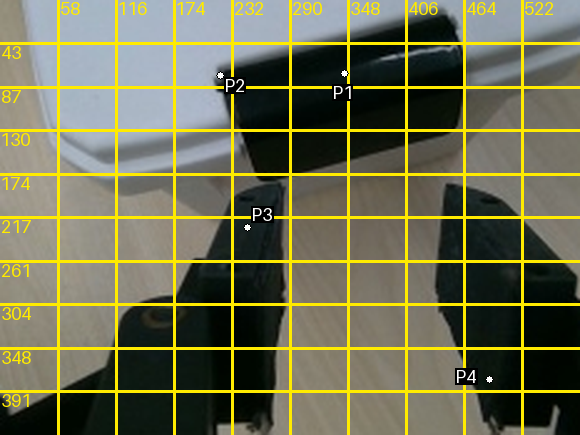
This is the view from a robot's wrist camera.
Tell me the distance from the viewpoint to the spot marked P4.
Approximately 7.9 cm.
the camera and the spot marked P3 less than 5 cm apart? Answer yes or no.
No
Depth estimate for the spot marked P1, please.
Looks like 15.0 cm.
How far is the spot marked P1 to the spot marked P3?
~7.8 cm
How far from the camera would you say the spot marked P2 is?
It's about 15.1 cm away.
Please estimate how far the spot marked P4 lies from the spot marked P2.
About 10.8 cm apart.
